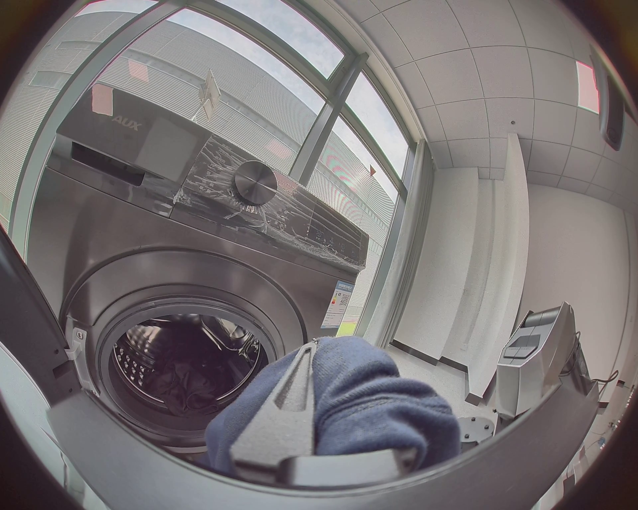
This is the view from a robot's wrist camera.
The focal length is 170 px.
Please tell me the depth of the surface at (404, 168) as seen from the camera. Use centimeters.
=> 205.9 cm
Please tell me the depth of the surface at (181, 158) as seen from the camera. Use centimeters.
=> 14.7 cm
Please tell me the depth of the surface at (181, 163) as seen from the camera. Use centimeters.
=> 14.8 cm
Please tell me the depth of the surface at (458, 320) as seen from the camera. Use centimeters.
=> 180.7 cm
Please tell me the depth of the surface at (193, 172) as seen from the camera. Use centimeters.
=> 15.9 cm
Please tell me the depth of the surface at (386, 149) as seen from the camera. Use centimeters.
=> 170.3 cm
